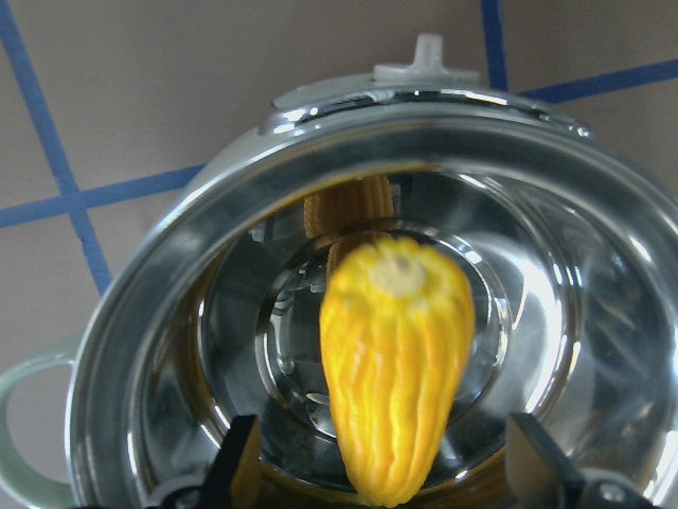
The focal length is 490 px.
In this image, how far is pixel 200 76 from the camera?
25.0cm

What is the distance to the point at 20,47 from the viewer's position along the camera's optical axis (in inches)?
9.41

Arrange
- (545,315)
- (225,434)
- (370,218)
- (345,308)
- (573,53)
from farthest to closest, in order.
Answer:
(573,53) > (545,315) > (370,218) > (345,308) > (225,434)

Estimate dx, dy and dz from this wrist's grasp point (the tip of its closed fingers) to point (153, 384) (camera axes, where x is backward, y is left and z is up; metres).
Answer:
(-0.019, 0.082, 0.011)

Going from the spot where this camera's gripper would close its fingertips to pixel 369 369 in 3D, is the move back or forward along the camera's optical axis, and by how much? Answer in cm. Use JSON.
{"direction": "forward", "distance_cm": 3.9}

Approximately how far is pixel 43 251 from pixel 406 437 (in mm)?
217

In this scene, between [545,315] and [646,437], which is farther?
[545,315]

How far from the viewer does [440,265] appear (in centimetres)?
20.4

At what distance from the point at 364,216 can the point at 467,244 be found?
56 mm

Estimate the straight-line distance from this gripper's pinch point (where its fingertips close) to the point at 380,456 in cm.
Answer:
6.2

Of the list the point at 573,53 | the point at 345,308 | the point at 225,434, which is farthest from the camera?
the point at 573,53

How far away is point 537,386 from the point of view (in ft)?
0.825

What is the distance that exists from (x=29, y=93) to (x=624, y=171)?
0.268m

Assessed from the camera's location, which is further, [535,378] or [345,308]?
[535,378]

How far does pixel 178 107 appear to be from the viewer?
25.4 centimetres

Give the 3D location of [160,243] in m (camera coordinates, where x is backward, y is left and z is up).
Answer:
(-0.143, 0.053, 0.003)

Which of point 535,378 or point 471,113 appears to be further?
point 535,378

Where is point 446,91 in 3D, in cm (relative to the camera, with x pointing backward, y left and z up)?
(-14.6, -3.1, 4.8)

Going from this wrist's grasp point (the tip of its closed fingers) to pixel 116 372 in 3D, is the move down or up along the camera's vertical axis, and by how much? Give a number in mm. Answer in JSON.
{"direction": "up", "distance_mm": 21}

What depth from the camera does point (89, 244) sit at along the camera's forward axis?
0.271m

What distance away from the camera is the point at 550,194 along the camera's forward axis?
0.519 feet

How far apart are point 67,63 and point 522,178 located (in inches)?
8.86

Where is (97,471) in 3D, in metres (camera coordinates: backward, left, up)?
(-0.162, 0.082, -0.072)

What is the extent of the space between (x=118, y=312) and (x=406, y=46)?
0.193 meters

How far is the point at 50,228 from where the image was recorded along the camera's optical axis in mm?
267

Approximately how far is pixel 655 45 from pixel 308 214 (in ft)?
0.707

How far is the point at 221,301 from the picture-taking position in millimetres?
217
